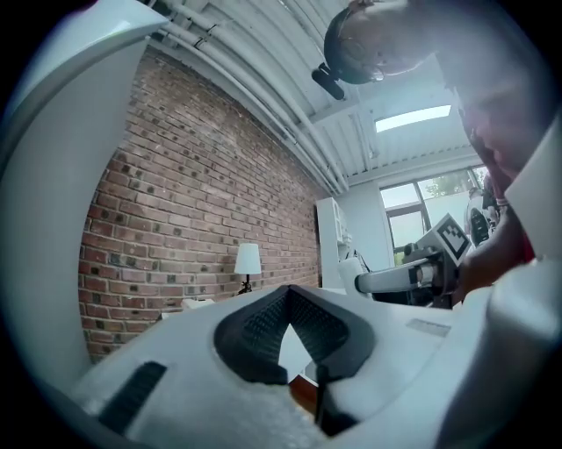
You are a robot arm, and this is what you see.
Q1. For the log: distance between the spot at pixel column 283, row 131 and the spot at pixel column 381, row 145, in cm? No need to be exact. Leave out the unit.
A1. 204

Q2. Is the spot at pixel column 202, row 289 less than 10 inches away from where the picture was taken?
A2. No

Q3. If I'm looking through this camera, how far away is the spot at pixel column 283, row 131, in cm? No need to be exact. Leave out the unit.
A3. 147

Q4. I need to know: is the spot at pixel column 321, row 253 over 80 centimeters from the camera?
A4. Yes

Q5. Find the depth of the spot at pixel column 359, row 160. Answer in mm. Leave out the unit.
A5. 2526

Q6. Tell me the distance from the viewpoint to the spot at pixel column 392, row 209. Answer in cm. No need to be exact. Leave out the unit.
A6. 260

